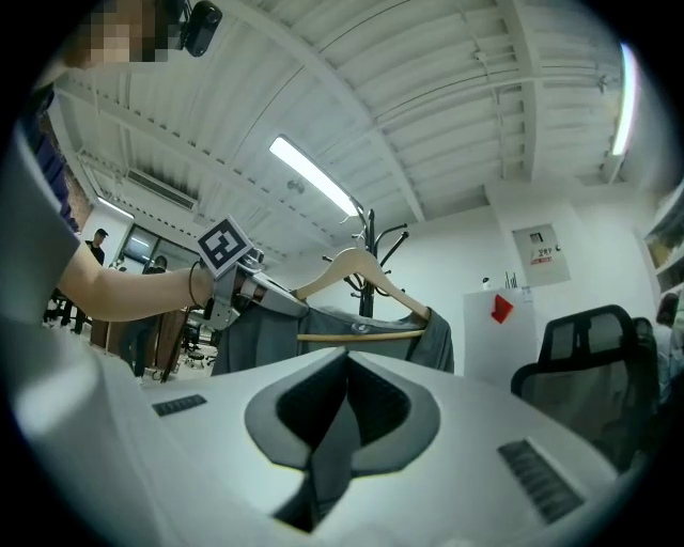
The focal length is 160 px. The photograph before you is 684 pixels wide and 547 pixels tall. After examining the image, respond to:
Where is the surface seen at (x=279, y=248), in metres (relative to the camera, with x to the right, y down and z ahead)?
(-1.591, -0.583, 3.723)

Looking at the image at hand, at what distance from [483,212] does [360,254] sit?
2.141m

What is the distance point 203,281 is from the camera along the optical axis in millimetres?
184

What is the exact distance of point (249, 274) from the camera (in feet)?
0.663

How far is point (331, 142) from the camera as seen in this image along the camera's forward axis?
1361 mm

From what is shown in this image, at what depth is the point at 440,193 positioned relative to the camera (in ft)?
5.761

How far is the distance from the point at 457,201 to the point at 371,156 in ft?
4.228

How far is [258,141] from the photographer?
4.362 ft

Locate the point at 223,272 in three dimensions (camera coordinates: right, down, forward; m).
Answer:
(-0.151, 0.001, 0.174)

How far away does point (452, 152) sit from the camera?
4.019 ft

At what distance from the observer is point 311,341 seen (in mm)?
247

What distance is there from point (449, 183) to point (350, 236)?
1.781 m

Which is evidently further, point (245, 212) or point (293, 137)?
point (245, 212)

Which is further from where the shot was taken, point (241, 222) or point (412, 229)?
point (241, 222)

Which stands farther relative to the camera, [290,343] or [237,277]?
[290,343]

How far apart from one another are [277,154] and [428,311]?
5.046ft

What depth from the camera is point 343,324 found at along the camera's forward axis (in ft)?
0.862
